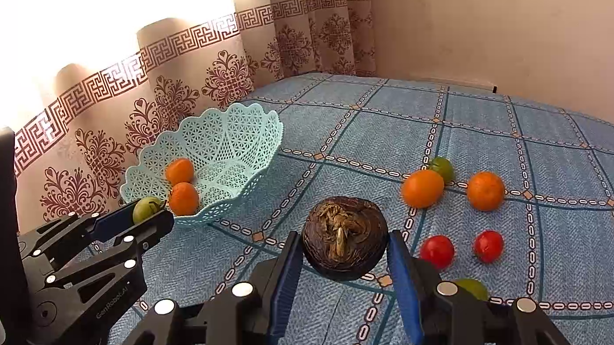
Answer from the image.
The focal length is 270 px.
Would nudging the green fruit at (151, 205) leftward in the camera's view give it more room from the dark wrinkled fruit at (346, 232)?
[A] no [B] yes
[B]

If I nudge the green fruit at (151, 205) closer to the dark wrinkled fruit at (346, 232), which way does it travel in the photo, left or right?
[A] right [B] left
[A]

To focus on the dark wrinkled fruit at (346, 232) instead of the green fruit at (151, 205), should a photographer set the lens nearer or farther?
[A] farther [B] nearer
[B]

